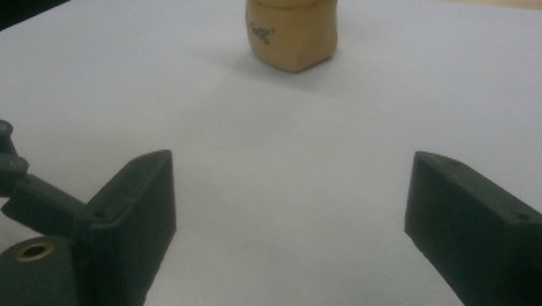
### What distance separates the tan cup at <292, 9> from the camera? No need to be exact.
0.27 meters

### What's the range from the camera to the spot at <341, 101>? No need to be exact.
0.28 meters

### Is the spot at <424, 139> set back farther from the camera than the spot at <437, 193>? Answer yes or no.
yes

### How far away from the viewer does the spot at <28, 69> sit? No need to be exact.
0.37 meters

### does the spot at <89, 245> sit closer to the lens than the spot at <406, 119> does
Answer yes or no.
yes

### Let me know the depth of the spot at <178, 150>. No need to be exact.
0.25 meters

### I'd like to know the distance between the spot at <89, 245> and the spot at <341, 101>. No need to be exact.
0.24 meters

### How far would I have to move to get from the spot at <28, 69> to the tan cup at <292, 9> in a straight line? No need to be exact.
0.29 meters

